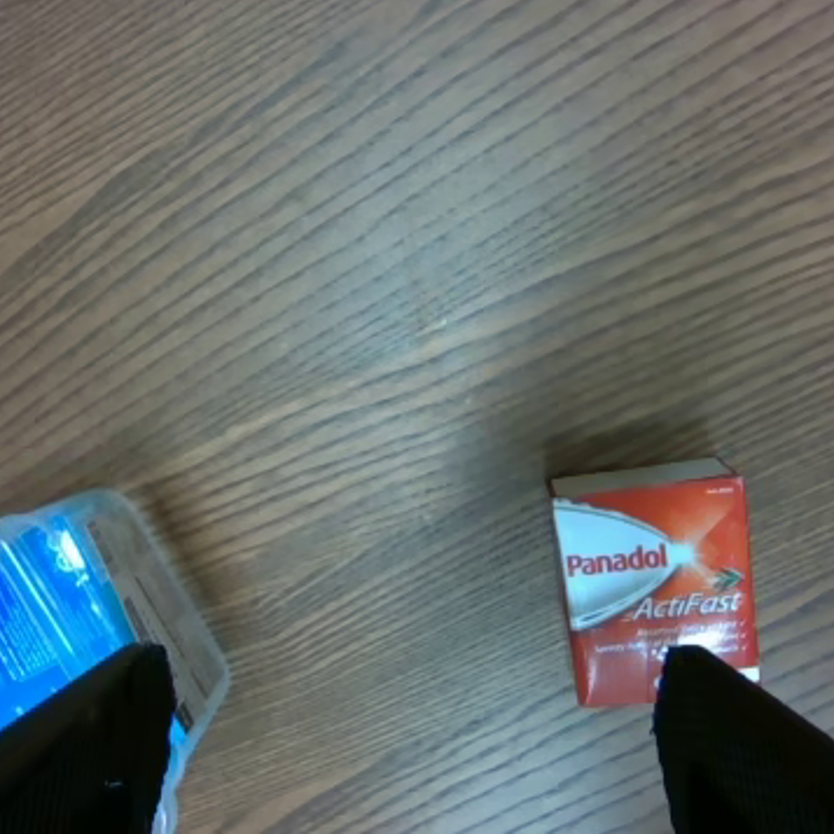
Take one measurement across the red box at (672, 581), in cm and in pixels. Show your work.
Real size ≈ 6.9 cm
Endpoints: (566, 595), (752, 571)
Size in pixels = sqrt((752 - 566)^2 + (595 - 571)^2) = 188 px
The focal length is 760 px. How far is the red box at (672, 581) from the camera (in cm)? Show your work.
Distance from the camera = focal length * real size / size in pixels = 760 * 6.9 / 188 = 27.9 cm
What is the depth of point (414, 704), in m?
0.340
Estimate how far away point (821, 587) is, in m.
0.311
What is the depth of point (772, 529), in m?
0.310
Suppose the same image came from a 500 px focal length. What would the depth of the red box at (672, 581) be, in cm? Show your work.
Distance from the camera = focal length * real size / size in pixels = 500 * 6.9 / 188 = 18.4 cm
